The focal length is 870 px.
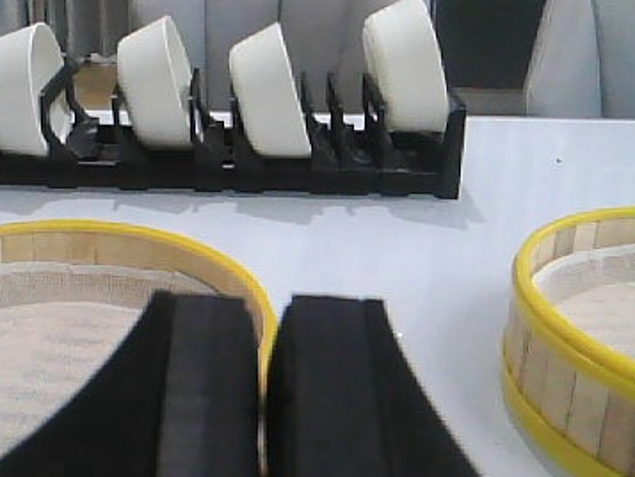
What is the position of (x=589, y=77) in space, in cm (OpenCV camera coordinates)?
(32.0, -19.0, 104.0)

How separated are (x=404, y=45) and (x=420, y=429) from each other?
24.85 inches

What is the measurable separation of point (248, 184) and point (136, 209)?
0.308 feet

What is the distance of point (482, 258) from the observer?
0.624 m

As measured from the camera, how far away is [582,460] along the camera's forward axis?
1.349 feet

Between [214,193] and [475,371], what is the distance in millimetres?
292

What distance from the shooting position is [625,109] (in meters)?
1.082

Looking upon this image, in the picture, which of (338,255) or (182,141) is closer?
(338,255)

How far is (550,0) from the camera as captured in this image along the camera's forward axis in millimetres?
1082

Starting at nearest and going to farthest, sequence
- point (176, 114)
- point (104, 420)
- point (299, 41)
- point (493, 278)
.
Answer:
point (104, 420) < point (493, 278) < point (176, 114) < point (299, 41)

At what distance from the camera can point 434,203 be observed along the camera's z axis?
0.713 metres

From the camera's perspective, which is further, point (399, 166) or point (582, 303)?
point (399, 166)

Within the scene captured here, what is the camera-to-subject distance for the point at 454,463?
0.086m

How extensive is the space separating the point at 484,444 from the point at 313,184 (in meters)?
0.316

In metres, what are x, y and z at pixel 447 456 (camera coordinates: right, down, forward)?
(0.012, 0.021, 0.087)

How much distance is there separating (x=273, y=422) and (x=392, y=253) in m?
0.531

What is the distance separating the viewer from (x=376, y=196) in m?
0.717

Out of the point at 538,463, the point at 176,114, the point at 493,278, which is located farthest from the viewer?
the point at 176,114

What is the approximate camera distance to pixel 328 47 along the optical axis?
1472mm

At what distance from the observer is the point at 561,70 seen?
3.328 ft

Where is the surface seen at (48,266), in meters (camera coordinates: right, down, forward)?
(-0.152, 0.016, 0.490)
